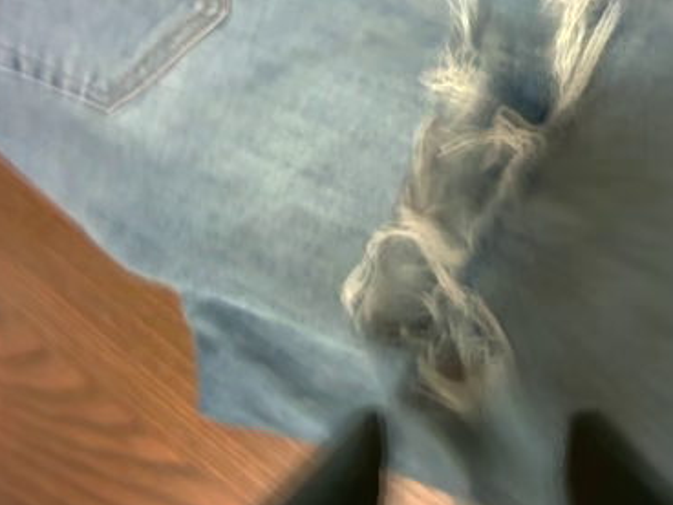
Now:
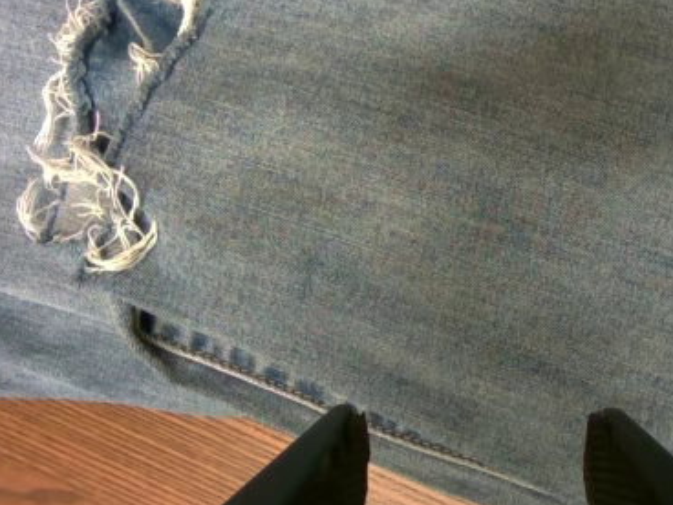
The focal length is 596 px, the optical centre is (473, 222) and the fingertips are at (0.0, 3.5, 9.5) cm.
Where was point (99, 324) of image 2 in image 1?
[366, 381]
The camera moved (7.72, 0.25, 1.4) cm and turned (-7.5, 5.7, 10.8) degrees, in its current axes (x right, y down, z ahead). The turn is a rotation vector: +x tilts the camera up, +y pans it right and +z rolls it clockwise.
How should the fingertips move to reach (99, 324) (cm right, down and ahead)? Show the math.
Same point in image 1: (366, 381)
Lens distortion: small
With the camera's turn undone = (366, 381) rotated by (7.5, -5.7, -10.8) degrees = (332, 325)
Parallax in x = 332 - 99 = 233 px
Pixels from centre = 332 - 473 = -141 px
Depth = (focal length * move right - pixels from centre * move ahead) / parallax = (596 * 7.72 - (-141) * 1.4) / 233 = (4601.12 - (-197.4)) / 233 = 4798.52 / 233 = 20.6 cm
Right of the camera: about -13.1 cm
Down from the camera: about 3.6 cm
From the fingertips = (right, down, depth) - fingertips = (-13.1, 3.6, 20.6) - (0.0, 3.5, 9.5) = (-13.1, 0.1, 11.1) cm
Would the fingertips close on that exact spot? no
